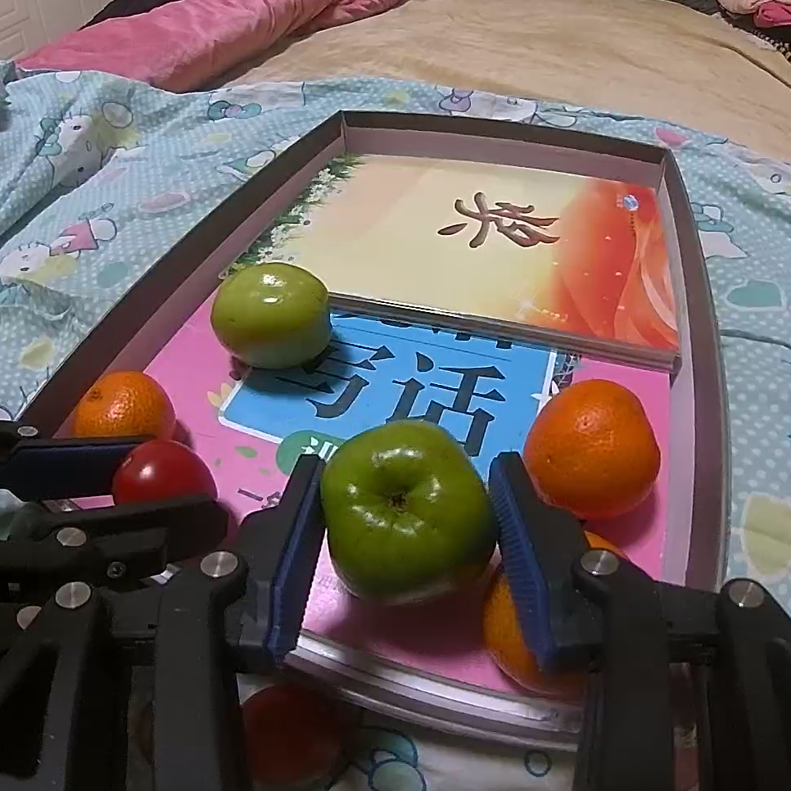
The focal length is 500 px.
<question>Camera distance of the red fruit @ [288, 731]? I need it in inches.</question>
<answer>The depth is 3.6 in.</answer>
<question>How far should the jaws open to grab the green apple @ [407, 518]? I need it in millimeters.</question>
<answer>About 34 mm across.</answer>
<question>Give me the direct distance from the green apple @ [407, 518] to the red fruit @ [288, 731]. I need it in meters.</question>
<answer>I'd say 0.067 m.</answer>
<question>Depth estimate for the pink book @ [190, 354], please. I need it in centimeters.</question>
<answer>20.3 cm from the camera.</answer>
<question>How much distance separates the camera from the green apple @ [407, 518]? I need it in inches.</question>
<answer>It's about 3.7 in away.</answer>
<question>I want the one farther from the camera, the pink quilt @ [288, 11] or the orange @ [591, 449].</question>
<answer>the pink quilt</answer>
